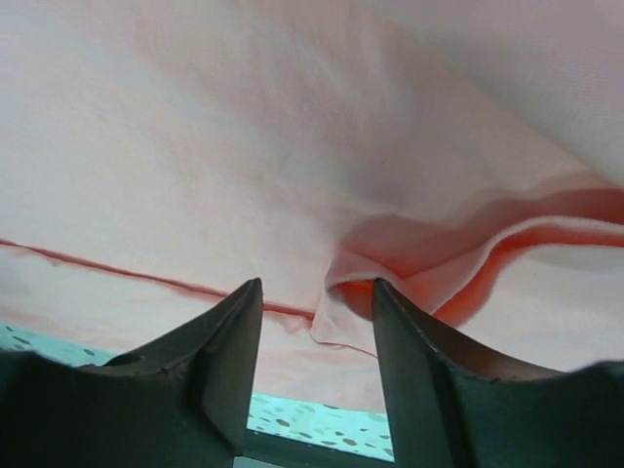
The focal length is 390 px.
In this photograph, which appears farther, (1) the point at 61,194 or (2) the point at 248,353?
(1) the point at 61,194

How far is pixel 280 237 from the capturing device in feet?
0.60

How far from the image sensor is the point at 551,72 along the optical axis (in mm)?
104

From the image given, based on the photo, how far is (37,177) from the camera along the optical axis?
0.20 metres

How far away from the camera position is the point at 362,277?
0.554 ft

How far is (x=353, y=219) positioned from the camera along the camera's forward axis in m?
0.16

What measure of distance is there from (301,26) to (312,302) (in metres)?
0.14

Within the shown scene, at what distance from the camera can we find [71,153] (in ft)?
0.57

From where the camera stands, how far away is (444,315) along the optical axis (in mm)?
169

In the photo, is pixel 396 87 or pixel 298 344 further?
pixel 298 344

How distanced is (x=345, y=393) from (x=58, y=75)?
0.26 metres

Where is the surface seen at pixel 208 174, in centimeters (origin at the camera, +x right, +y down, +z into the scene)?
(-4.8, -2.8, 16.3)

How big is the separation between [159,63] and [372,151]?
0.08m

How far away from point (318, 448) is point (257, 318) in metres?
0.36

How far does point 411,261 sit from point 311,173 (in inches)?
2.41

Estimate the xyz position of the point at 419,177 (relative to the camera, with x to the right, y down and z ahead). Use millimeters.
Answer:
(36, -23, 139)

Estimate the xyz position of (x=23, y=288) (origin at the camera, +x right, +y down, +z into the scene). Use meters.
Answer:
(-0.236, 0.038, 0.302)

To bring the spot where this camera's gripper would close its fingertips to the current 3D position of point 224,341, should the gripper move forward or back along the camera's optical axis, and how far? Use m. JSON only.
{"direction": "back", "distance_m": 0.061}

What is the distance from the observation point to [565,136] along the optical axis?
11.5 centimetres

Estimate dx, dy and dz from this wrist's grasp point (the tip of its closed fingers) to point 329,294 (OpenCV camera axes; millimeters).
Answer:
(6, 8, 35)

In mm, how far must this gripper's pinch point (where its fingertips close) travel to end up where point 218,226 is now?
66

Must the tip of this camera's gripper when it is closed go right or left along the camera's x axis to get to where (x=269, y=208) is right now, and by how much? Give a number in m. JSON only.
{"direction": "left", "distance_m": 0.021}

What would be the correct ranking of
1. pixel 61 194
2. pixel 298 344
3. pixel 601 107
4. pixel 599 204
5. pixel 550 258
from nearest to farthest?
pixel 601 107, pixel 599 204, pixel 550 258, pixel 61 194, pixel 298 344

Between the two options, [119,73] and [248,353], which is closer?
[248,353]

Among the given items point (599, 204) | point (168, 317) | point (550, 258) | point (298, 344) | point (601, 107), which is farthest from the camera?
point (168, 317)

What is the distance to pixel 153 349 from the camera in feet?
0.26
